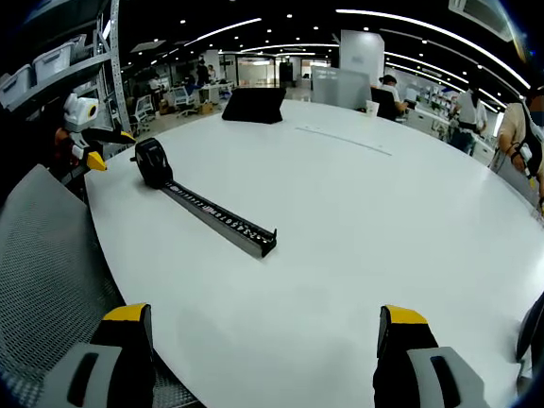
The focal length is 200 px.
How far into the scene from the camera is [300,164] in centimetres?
37.5

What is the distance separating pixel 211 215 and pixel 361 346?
22.2 cm

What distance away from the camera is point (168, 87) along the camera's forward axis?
157.84 inches

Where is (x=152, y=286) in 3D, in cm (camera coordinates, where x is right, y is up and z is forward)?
(-12.3, -8.5, 16.8)

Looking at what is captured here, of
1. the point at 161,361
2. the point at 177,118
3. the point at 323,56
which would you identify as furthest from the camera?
the point at 323,56

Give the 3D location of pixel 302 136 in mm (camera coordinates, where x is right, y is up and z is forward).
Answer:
(83, 181, 514)

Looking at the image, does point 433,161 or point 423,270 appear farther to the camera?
point 433,161

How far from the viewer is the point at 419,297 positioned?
15.4 cm

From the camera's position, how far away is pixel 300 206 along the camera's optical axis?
0.28 m

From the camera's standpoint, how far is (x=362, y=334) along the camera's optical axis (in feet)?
0.44

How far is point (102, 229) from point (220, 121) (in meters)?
0.56

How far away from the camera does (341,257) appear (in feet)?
0.67

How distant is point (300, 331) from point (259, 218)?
0.487ft

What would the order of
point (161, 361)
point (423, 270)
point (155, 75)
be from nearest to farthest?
1. point (161, 361)
2. point (423, 270)
3. point (155, 75)

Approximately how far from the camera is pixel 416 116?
2151 mm

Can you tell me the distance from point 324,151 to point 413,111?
9.462 feet

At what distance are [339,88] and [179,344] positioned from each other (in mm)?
1445

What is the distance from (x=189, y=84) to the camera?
144.59 inches

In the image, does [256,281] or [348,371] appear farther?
[256,281]

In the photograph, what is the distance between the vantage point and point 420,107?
2.34 meters

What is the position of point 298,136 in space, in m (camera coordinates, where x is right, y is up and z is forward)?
(0.072, 0.179, 0.509)

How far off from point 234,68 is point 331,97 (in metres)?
5.04
